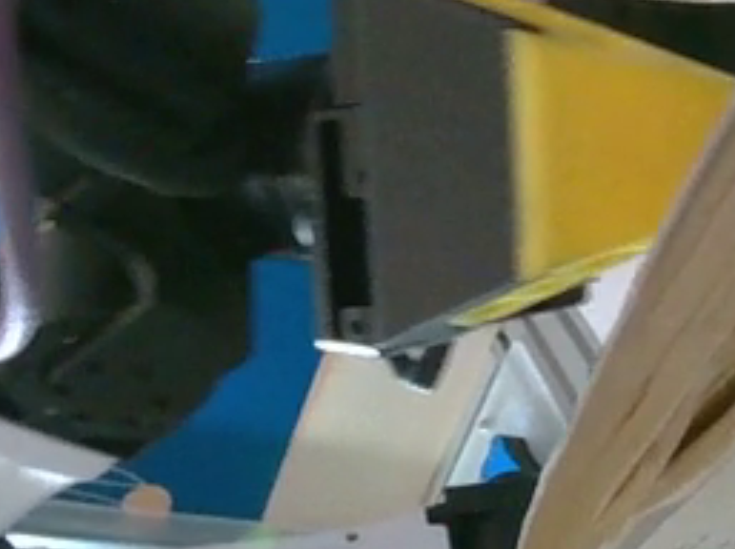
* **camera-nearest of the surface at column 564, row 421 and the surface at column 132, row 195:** The surface at column 132, row 195
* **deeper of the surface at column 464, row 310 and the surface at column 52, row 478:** The surface at column 52, row 478
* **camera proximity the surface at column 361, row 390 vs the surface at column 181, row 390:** The surface at column 181, row 390
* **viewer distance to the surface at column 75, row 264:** 303 millimeters
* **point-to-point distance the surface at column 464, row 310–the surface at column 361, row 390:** 685 millimeters
